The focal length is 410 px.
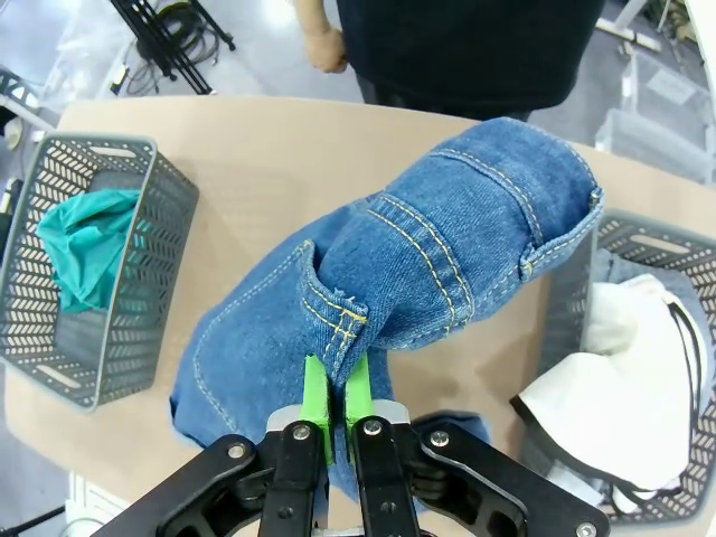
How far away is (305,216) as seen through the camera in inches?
18.67

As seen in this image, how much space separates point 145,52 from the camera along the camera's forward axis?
148.5 cm

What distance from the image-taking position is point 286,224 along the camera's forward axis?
1.560 ft

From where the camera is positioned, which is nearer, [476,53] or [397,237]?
[397,237]

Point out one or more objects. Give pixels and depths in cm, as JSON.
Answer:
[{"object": "denim shorts", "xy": [425, 270], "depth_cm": 14.5}]

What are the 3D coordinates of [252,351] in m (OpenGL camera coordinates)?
(-0.052, -0.035, -0.193)

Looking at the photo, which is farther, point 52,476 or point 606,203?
point 52,476

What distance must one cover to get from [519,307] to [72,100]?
2.083 m

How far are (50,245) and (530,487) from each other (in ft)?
1.550

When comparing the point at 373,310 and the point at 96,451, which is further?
the point at 96,451

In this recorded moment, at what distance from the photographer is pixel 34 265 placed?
0.430m

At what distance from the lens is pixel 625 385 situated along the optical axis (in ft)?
0.895

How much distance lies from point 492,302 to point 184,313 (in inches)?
16.62

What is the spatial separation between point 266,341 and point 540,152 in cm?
15.0

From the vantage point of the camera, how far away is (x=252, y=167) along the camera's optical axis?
490 mm

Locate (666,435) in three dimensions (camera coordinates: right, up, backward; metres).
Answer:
(0.272, -0.138, -0.265)

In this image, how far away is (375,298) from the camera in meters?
0.139

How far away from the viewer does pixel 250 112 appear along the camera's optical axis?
1.641ft
